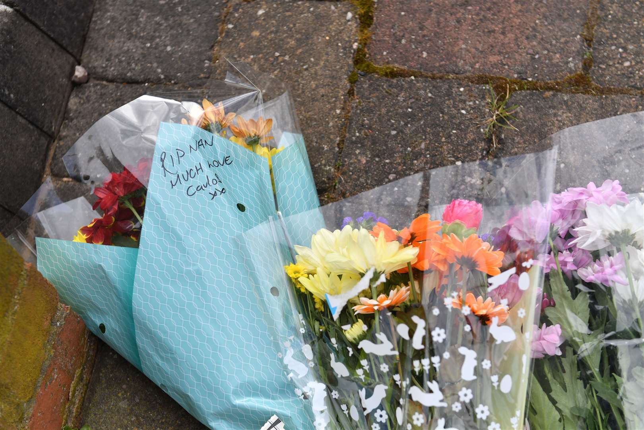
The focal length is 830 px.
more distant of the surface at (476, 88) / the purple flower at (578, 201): surface at (476, 88)
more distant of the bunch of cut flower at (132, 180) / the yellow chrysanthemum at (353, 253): bunch of cut flower
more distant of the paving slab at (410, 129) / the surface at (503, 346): paving slab at (410, 129)
